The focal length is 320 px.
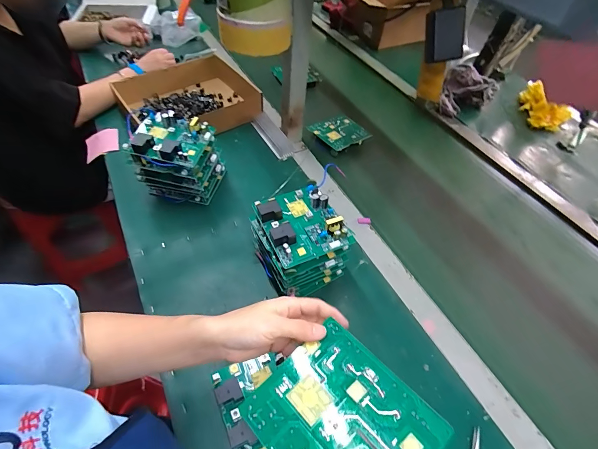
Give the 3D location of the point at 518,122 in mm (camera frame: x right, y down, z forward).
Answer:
(619, -288, 892)

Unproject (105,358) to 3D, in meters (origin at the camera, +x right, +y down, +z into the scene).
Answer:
(-0.186, 0.129, 0.304)

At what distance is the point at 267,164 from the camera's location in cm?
72.3

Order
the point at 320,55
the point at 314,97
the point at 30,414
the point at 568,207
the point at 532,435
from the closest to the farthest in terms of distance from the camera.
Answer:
the point at 30,414 → the point at 532,435 → the point at 568,207 → the point at 314,97 → the point at 320,55

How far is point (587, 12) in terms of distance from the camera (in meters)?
0.252

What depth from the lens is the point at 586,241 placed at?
0.646 m

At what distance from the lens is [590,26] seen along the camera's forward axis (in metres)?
0.253

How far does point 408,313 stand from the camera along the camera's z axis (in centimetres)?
53.0

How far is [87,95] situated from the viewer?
0.744m

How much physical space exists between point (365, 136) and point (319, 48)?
0.691 metres

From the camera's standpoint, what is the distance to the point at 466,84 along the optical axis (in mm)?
907

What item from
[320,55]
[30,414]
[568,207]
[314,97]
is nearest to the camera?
[30,414]

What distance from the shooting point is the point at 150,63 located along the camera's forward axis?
855mm

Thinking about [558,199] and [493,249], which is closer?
[493,249]

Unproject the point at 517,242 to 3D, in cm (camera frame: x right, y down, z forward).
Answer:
(44.8, 3.8, 64.8)

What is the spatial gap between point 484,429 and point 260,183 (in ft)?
1.823

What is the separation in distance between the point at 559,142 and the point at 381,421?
0.935 m

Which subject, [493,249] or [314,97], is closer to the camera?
[493,249]

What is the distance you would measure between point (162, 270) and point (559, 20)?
595 mm

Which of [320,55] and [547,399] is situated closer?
[547,399]

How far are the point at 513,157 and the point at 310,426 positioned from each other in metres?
0.848

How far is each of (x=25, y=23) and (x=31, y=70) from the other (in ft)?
0.555

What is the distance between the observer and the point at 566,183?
2.495 feet
